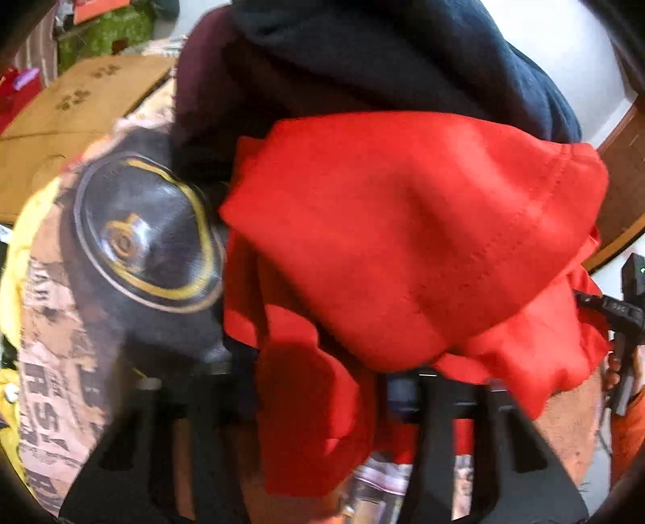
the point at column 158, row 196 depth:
3.9 inches.
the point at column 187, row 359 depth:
3.6 inches.
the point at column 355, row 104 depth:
3.4 inches.
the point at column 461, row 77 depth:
2.8 inches.
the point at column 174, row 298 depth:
3.8 inches.
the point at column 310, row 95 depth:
3.1 inches.
